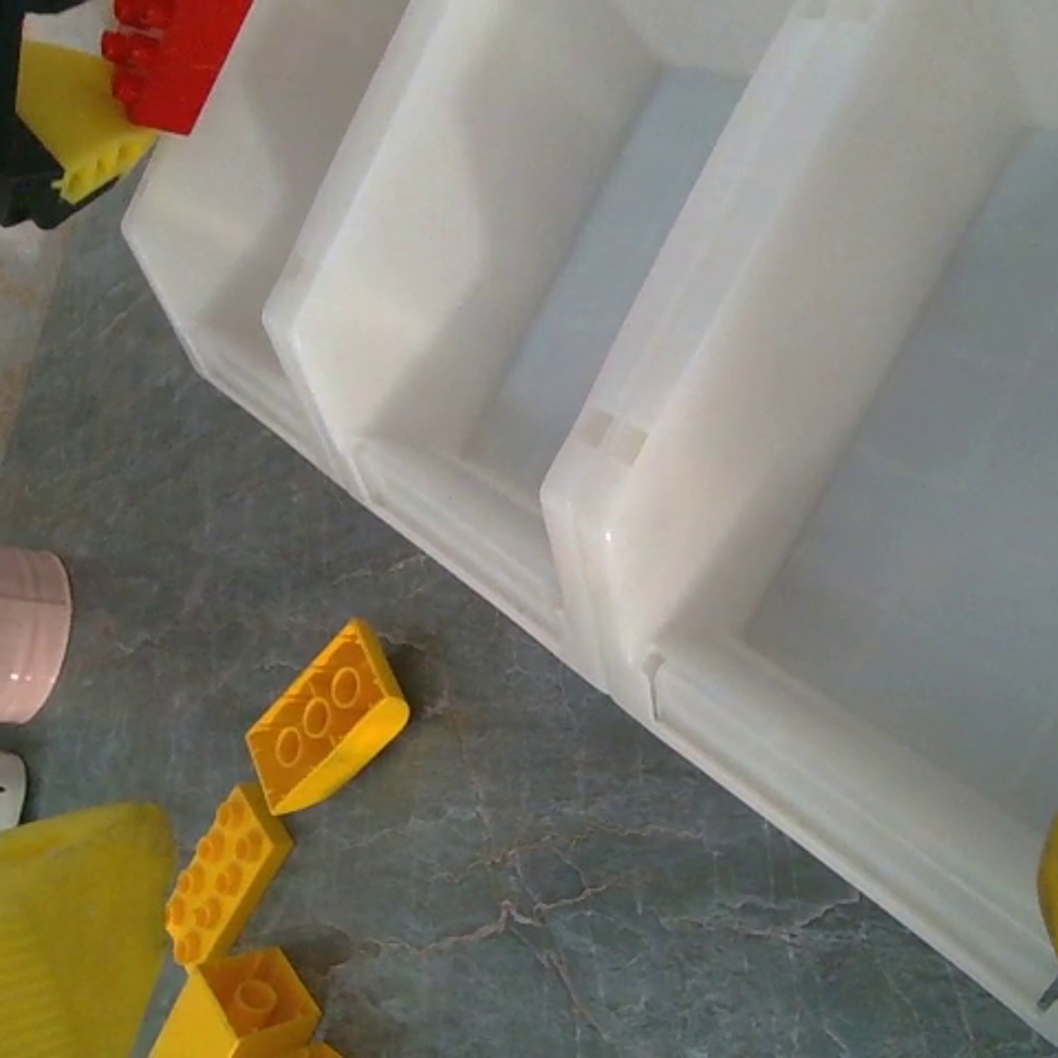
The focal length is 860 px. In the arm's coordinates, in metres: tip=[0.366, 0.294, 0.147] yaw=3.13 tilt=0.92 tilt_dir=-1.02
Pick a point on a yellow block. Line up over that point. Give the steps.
Yellow block: pixel (65, 104)
Where the gripper would land: (866, 815)
Error right in the picture ≈ -0.204 m
Error up in the picture ≈ 0.205 m
Picture right, in the arm's axes = (cos(yaw), sin(yaw)) = (cos(3.13), sin(3.13)) = (-1.000, 0.012)
Picture up, in the arm's axes = (-sin(yaw), cos(yaw)) = (-0.012, -1.000)
Move = error right × picture right + error up × picture up = -0.204 × (-1.000, 0.012) + 0.205 × (-0.012, -1.000) = (0.202, -0.207) m
New position = tip + move = (0.366, 0.294) + (0.202, -0.207) = (0.568, 0.087) m
Distance to move = √(0.202² + (-0.207)²) = 0.289 m
Already lined up (within 0.02 m)? 0.289 ≥ 0.02, so no
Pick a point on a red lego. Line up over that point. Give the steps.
Red lego: pixel (168, 56)
Where the gripper would land: (866, 815)
Error right in the picture ≈ -0.182 m
Error up in the picture ≈ 0.225 m
Picture right, in the arm's axes = (cos(yaw), sin(yaw)) = (cos(3.13), sin(3.13)) = (-1.000, 0.012)
Picture up, in the arm's axes = (-sin(yaw), cos(yaw)) = (-0.012, -1.000)
Move = error right × picture right + error up × picture up = -0.182 × (-1.000, 0.012) + 0.225 × (-0.012, -1.000) = (0.179, -0.227) m
New position = tip + move = (0.366, 0.294) + (0.179, -0.227) = (0.545, 0.067) m
Distance to move = √(0.179² + (-0.227)²) = 0.289 m
Already lined up (within 0.02 m)? 0.289 ≥ 0.02, so no
